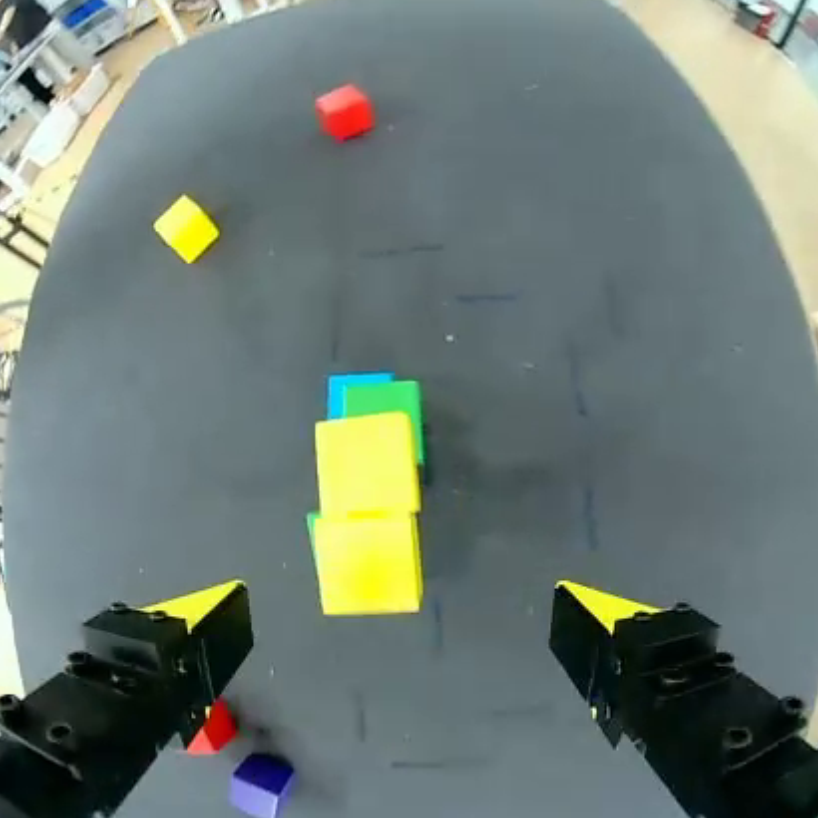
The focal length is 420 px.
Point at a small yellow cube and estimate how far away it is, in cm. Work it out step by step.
Position in the image: (366, 455)
Edge pixels: (318, 470), (416, 461)
Span in pixels = √((416 − 318)² + (470 − 461)²) = 98 px
Real span ≈ 3.1 cm
Distance from the camera = focal length × real span ÷ span in pixels = 420 × 3.1 ÷ 98 = 13.3 cm
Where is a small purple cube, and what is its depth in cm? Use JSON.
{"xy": [264, 779], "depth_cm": 17.4}
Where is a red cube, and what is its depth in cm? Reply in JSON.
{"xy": [344, 110], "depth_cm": 23.2}
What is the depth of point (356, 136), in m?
0.255
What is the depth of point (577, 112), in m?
0.244
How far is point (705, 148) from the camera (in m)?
0.231
